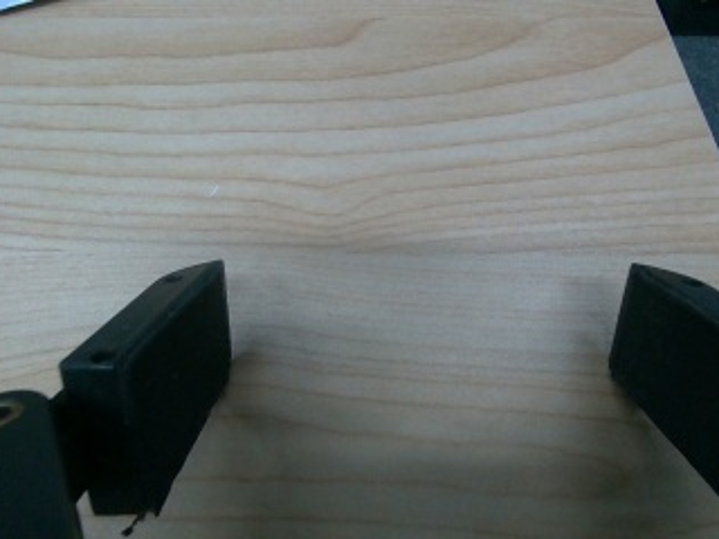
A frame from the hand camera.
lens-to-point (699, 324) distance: 7 centimeters.
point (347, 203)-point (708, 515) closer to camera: Point (708, 515).
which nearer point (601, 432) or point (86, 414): Point (86, 414).
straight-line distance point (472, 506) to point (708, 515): 4 centimeters.
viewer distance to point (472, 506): 9 centimeters.
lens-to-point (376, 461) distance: 10 centimeters.
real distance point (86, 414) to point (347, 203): 8 centimeters.
